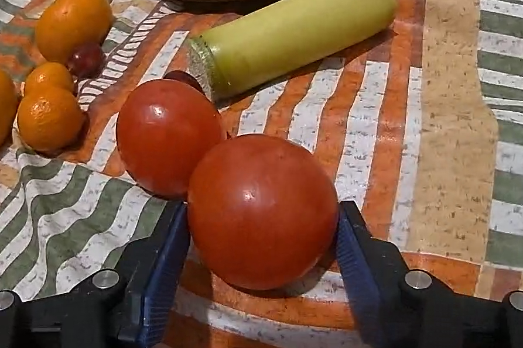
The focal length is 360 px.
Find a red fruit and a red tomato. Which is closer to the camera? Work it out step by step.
Red fruit: at (88, 58), depth ≈ 20.9 cm
Red tomato: at (260, 199), depth ≈ 9.6 cm
Depths: 9.6 < 20.9
Answer: red tomato
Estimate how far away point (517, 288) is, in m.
0.098
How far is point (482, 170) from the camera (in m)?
0.120
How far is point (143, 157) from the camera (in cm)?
13.1
